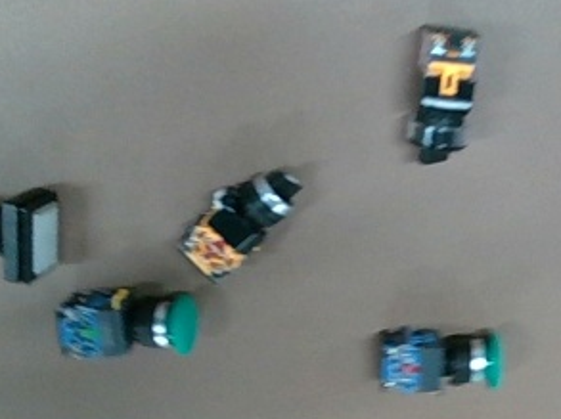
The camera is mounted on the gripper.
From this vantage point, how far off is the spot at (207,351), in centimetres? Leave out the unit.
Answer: 50.5
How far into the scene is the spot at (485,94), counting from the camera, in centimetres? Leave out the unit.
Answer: 43.4
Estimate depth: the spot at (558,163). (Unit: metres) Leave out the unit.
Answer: 0.442
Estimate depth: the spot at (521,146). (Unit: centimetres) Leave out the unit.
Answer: 44.2
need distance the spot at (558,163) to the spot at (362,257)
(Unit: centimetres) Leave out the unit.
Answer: 13.7
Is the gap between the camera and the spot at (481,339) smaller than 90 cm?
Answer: Yes
